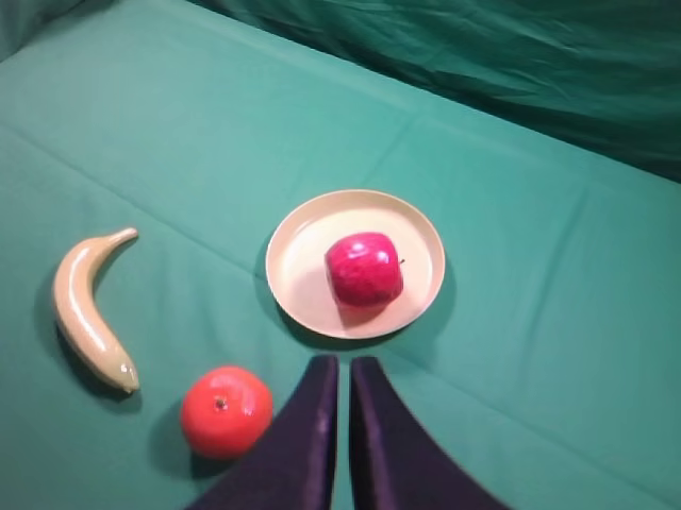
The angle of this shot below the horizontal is 56 degrees.
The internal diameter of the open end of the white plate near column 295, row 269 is 173 mm.
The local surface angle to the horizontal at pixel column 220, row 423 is 19 degrees.
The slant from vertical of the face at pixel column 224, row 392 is 86 degrees.
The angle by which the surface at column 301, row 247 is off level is 4 degrees.
